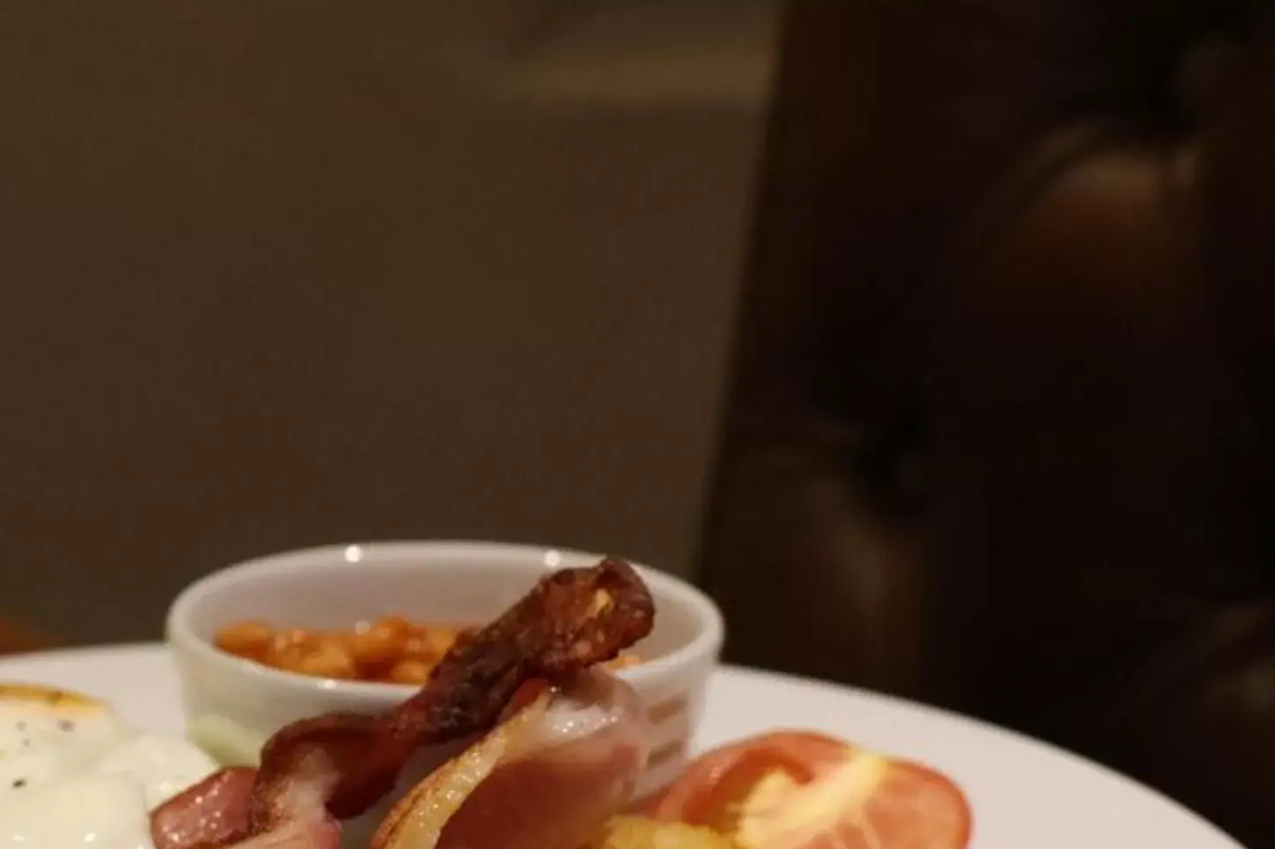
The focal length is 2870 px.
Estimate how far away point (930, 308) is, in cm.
64.3
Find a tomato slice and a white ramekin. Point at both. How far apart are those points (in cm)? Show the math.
Tomato slice: at (832, 822), depth: about 44.8 cm
White ramekin: at (423, 598), depth: about 50.5 cm
Gap across the image: about 7.1 cm
Depth gap = 50.5 - 44.8 = 5.7 cm
Distance = sqrt(gap across the image^2 + depth gap^2) = sqrt(7.1^2 + 5.7^2) = 9.1 cm
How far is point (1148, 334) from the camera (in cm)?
60.3
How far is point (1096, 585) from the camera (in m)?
0.620
